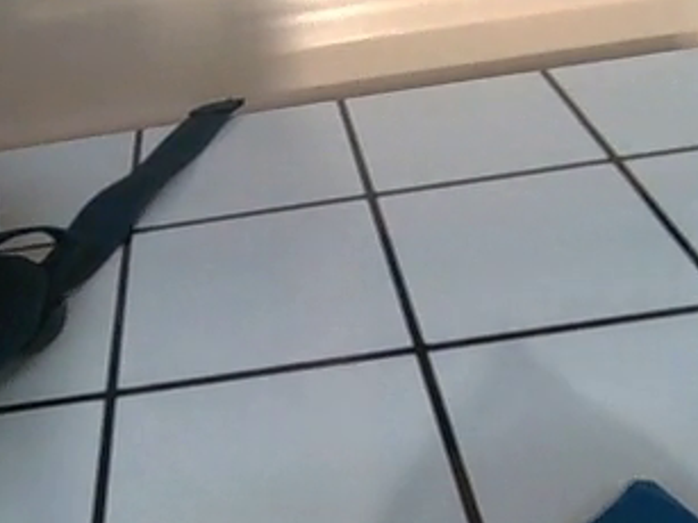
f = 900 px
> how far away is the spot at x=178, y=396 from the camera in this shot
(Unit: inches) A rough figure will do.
11 in
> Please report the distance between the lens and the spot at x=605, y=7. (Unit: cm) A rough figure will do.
49 cm
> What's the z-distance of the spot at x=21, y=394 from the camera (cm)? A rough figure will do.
28 cm
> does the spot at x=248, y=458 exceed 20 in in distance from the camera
no
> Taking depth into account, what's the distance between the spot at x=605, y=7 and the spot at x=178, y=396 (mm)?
329 mm
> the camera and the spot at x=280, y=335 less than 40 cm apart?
yes
